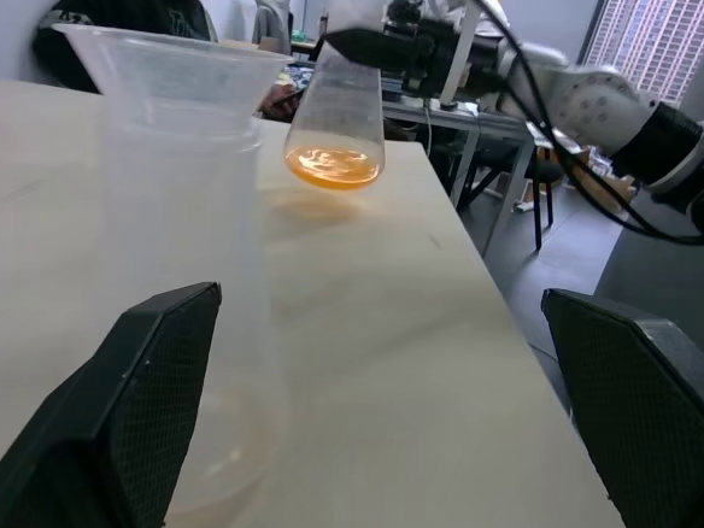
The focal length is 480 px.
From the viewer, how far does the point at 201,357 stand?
8.8 cm

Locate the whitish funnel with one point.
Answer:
(174,60)

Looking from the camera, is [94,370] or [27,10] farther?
[27,10]

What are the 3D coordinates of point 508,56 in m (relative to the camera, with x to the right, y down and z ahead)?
(0.114, -0.152, 0.345)

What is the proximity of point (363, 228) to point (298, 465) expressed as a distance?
0.862 ft

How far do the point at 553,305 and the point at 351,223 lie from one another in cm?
32.8

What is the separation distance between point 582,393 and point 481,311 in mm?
246

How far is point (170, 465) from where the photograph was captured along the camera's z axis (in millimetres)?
73

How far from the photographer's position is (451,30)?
332 mm

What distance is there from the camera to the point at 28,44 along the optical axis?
829 millimetres

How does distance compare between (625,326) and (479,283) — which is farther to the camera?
(479,283)

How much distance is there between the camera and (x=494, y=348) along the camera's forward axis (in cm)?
28.7

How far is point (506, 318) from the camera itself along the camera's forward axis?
0.32 m

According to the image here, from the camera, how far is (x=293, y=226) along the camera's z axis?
394 millimetres

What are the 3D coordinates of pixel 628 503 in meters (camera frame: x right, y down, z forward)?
(0.042, 0.037, 0.071)

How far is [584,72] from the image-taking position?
1.143ft

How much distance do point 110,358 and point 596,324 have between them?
7.8 cm

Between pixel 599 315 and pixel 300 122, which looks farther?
pixel 300 122
